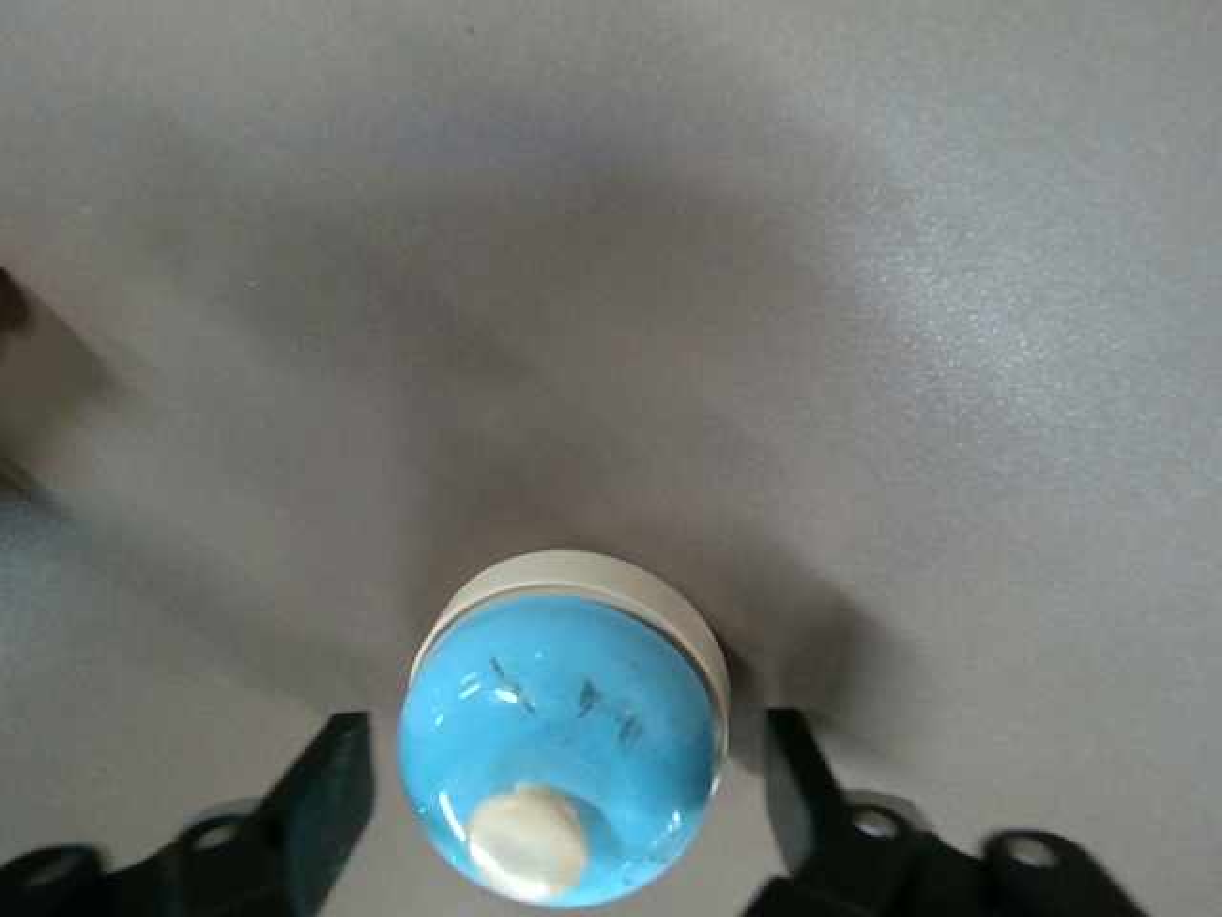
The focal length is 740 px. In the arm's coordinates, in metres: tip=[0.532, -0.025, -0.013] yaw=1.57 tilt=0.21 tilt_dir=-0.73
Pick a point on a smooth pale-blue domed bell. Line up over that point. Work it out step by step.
Smooth pale-blue domed bell: at (566, 707)
Spot straight below the gripper: (566, 730)
Gap right in the image: about 0.009 m
Gap up in the image: about 0.033 m
Image right, in the arm's axes = (cos(yaw), sin(yaw)) = (cos(1.57), sin(1.57)) = (0.001, 1.000)
Image up, in the arm's axes = (-sin(yaw), cos(yaw)) = (-1.000, 0.001)
Move = gap right * image right + gap up * image up = 0.009 * (0.001, 1.000) + 0.033 * (-1.000, 0.001) = (-0.033, 0.009) m
Target = tip + move = (0.532, -0.025) + (-0.033, 0.009) = (0.499, -0.016) m
Length of the move = sqrt((-0.033)^2 + 0.009^2) = 0.034 m
Lined up to begin with (within 0.02 m)? 0.034 >= 0.02, so no
